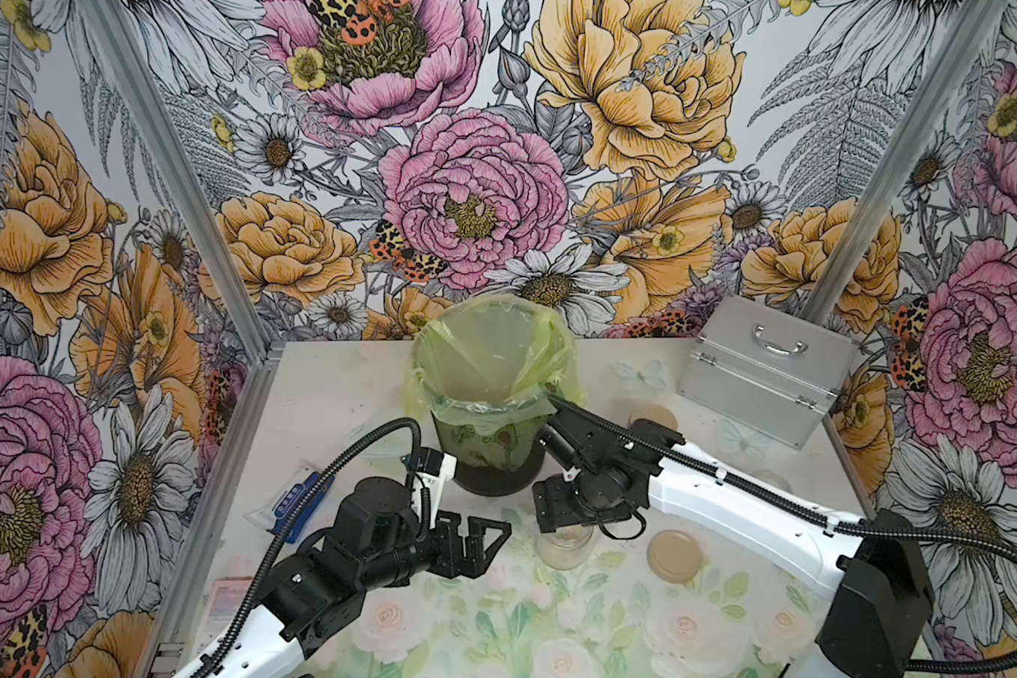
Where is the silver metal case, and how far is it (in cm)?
(775, 372), 98.4 cm
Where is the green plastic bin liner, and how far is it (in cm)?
(493, 365), 94.1 cm
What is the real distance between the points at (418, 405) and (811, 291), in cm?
87.2
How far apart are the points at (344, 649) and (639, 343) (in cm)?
85.3
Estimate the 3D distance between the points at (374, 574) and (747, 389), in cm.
74.0
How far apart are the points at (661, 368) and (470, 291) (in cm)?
43.5
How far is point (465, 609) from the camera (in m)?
0.869
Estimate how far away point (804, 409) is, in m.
0.986
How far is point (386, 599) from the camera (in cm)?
88.7
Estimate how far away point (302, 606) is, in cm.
52.3
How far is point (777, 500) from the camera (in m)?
0.500
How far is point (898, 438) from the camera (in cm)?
97.2
